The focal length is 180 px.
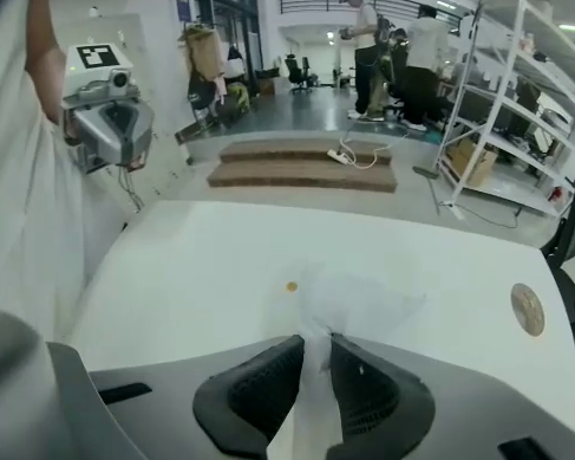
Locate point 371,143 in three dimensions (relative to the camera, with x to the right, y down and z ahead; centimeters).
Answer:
(87.4, -96.2, 173.7)

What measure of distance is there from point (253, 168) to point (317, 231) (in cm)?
176.8

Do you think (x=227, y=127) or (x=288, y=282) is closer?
(x=288, y=282)

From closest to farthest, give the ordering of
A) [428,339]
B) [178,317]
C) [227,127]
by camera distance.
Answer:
[428,339], [178,317], [227,127]

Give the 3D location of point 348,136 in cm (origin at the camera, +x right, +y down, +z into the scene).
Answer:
(64.7, -105.5, 182.5)

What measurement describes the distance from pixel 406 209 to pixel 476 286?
1.430m

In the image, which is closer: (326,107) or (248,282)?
(248,282)

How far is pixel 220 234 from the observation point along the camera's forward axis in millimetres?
191

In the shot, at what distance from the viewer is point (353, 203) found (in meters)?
1.387

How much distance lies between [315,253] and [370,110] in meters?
3.032

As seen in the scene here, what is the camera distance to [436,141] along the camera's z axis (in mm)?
1644

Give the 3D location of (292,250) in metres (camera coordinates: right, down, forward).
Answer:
(0.004, 0.018, 0.163)

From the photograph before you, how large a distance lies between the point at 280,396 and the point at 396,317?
0.095 metres

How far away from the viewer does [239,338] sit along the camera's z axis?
116 millimetres

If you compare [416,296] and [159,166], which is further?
[159,166]

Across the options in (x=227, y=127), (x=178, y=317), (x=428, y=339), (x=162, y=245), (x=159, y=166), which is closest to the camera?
(x=428, y=339)

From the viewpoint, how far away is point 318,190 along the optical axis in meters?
1.554

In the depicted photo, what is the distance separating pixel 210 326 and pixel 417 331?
156 millimetres

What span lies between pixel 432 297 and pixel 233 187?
1.871 metres

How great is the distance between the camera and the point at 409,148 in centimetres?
171.0

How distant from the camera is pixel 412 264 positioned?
0.433 feet

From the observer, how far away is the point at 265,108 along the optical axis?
2964 mm

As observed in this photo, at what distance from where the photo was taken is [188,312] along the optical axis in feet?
0.444
